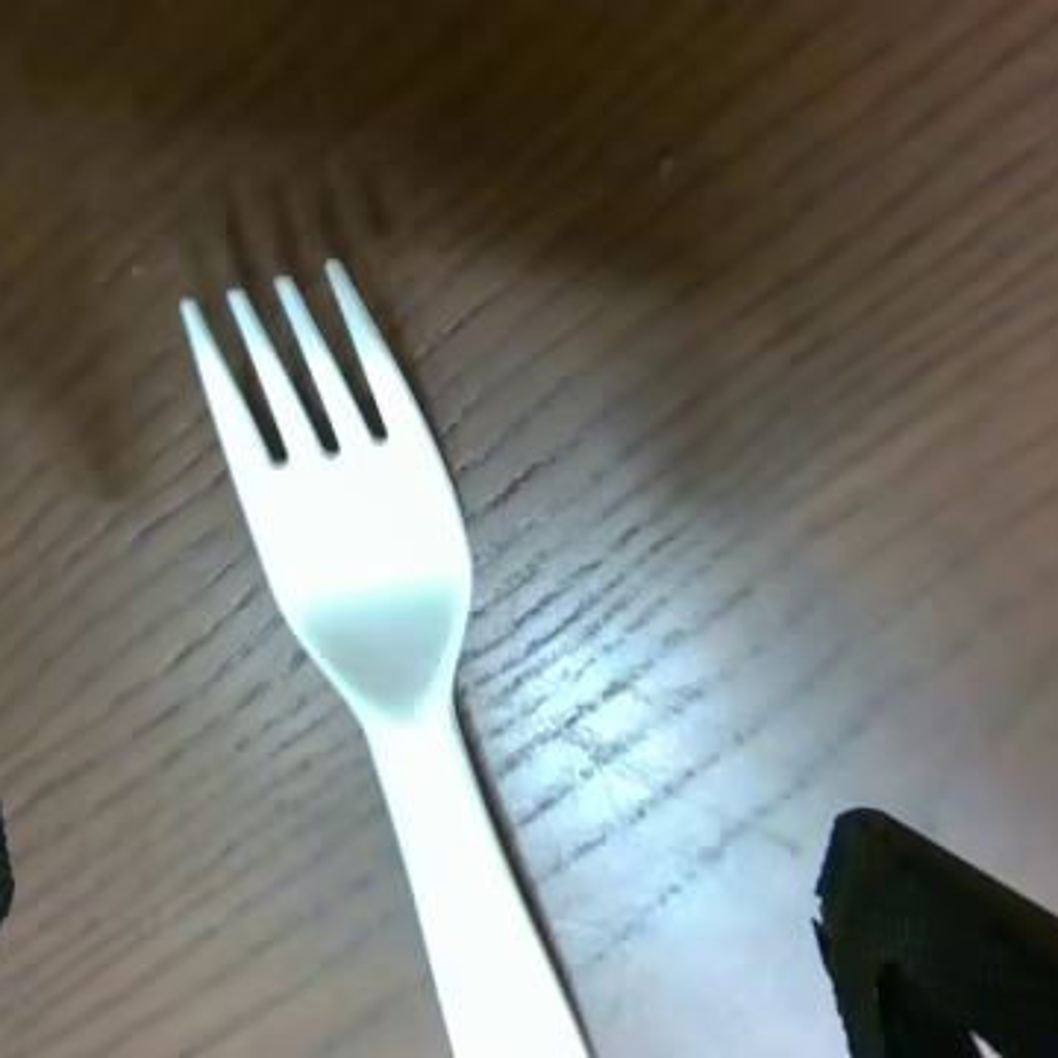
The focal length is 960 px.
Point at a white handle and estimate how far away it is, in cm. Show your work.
Location: (495, 983)
Edges: (419, 908), (513, 876)
Apparent size = sqrt((513 - 419)^2 + (908 - 876)^2) = 99 px
Actual size: about 1.6 cm
Depth = focal length * actual size / apparent size = 960 * 1.6 / 99 = 15.5 cm
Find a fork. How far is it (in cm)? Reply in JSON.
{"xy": [351, 509], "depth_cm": 11.7}
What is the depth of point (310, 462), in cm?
11.5
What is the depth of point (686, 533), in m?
0.120
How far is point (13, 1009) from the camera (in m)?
0.162
